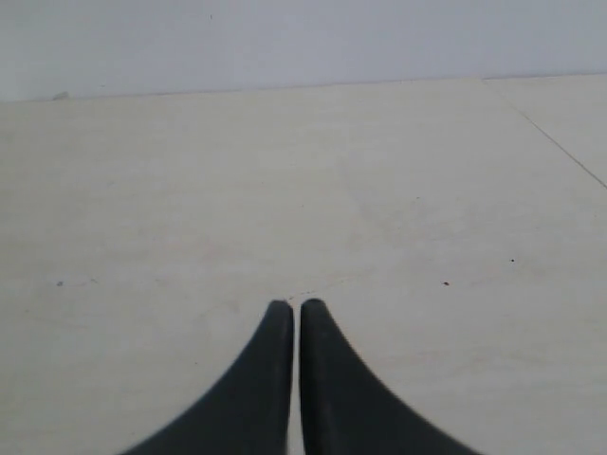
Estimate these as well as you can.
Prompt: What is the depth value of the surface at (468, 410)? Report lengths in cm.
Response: About 27.6cm from the camera.

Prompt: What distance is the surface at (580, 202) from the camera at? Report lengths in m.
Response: About 0.445m.

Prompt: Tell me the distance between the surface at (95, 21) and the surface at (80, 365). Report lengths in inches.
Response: Close to 17.5in.

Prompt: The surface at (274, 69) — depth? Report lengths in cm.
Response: The depth is 64.9cm.

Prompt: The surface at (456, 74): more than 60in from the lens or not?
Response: no

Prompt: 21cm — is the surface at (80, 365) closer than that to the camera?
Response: no

